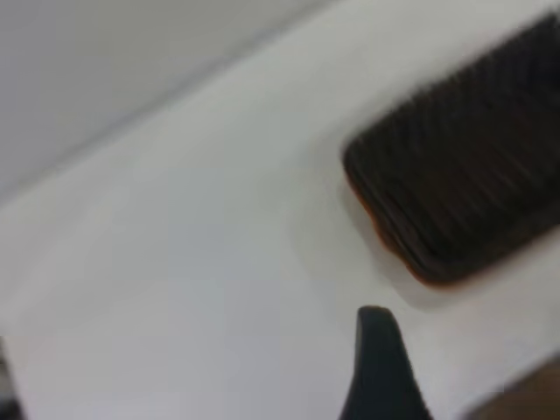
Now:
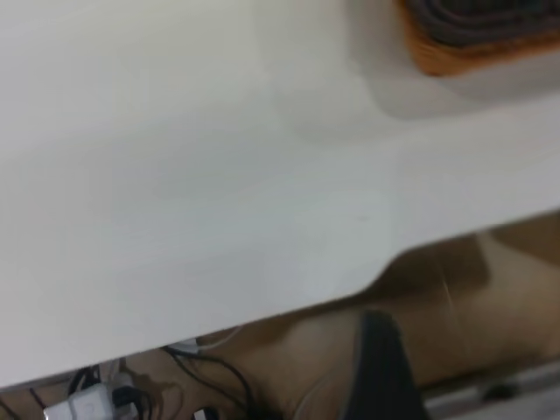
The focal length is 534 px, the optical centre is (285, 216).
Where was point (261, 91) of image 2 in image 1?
[326, 330]
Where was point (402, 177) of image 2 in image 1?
[453, 363]
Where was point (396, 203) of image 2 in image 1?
[457, 386]
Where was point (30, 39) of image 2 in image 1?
[157, 348]
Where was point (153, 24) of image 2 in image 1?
[235, 306]
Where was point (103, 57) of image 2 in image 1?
[210, 343]
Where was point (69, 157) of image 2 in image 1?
out of view
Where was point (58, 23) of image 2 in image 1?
[172, 329]
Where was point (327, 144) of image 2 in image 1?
hidden
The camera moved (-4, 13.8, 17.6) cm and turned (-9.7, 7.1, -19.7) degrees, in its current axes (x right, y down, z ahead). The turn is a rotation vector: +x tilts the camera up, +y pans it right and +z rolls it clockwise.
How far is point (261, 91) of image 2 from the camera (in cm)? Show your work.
In image 1: (326, 330)
Lens distortion: small
Corrected for the turn = (326, 330) rotated by (9.7, -7.1, 19.7) degrees = (236, 235)
Parallax in y = 235 − 91 = 144 px
Pixels from centre = 235 − 216 = 19 px
Depth = (focal length × move down − pixels from centre × move ahead) / parallax = (534 × 13.8 − 19 × 17.6) / 144 = (7369.2 − 334.4) / 144 = 7034.8 / 144 = 48.9 cm
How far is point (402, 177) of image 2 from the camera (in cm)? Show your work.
In image 1: (453, 363)
Lens distortion: small
Corrected for the turn = (453, 363) rotated by (9.7, -7.1, 19.7) degrees = (339, 302)
Parallax in y = 302 − 177 = 125 px
Pixels from centre = 302 − 216 = 86 px
Depth = (focal length × move down − pixels from centre × move ahead) / parallax = (534 × 13.8 − 86 × 17.6) / 125 = (7369.2 − 1513.6) / 125 = 5855.6 / 125 = 46.8 cm
